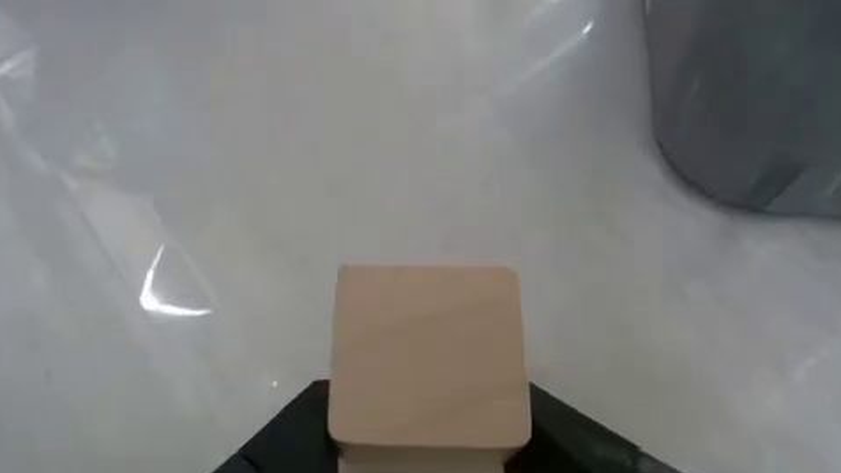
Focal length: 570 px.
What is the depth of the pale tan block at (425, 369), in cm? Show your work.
Real size ≈ 2.8 cm
Endpoints: (333, 369), (523, 369)
Size in the image = 523 - 333 = 190 px
Distance = focal length · real size / size in the image = 570 · 2.8 / 190 = 8.4 cm
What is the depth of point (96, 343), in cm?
14.2
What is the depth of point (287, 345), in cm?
13.5
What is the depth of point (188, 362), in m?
0.137
